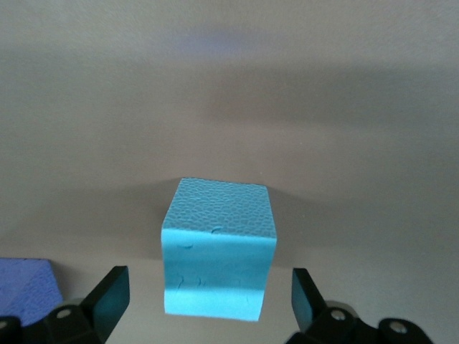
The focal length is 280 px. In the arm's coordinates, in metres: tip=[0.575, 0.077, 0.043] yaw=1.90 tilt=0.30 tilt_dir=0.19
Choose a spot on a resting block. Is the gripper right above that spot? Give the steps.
Resting block: pixel (219, 238)
Spot straight below the gripper: (213, 274)
Gap right in the image ~ 0.006 m
Gap up in the image ~ 0.033 m
Image right, in the arm's axes = (cos(yaw), sin(yaw)) = (cos(1.90), sin(1.90)) = (-0.323, 0.946)
Image up, in the arm's axes = (-sin(yaw), cos(yaw)) = (-0.946, -0.323)
Move = gap right * image right + gap up * image up = 0.006 * (-0.323, 0.946) + 0.033 * (-0.946, -0.323) = (-0.033, -0.005) m
Goal = tip + move = (0.575, 0.077) + (-0.033, -0.005) = (0.542, 0.072) m
Length of the move = sqrt((-0.033)**2 + (-0.005)**2) = 0.033 m
Lined up (within 0.02 m)? 0.033 >= 0.02, so no
